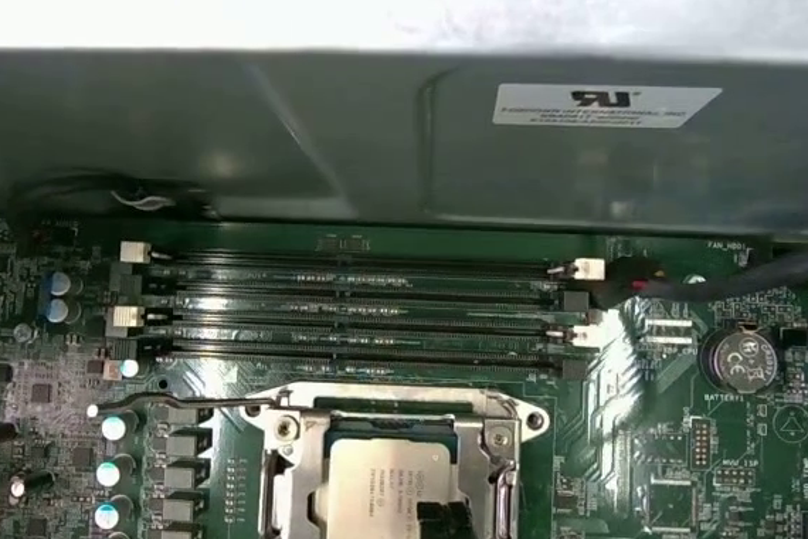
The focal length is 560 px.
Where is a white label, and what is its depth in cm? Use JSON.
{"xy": [522, 105], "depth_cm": 8.4}
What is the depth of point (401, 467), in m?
0.177
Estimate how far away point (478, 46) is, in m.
0.068
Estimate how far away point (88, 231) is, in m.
0.195
